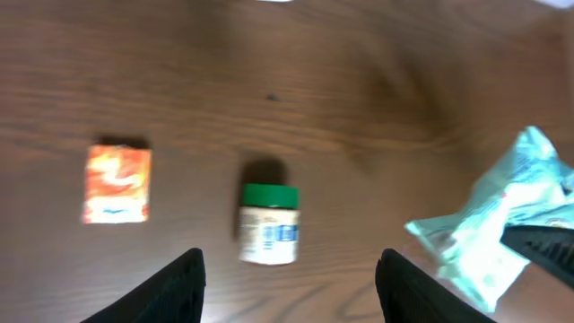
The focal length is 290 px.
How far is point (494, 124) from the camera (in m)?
0.580
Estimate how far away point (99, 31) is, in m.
0.313
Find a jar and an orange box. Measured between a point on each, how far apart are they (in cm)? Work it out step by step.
Jar: pixel (268, 225), depth ≈ 30.3 cm
Orange box: pixel (118, 183), depth ≈ 28.4 cm
Gap across the image ≈ 15.2 cm
Depth gap = 30.3 − 28.4 = 1.9 cm
Total distance = √(gap across the image² + depth gap²) = √(15.2² + 1.9²) = 15.3 cm
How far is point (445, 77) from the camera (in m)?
0.532
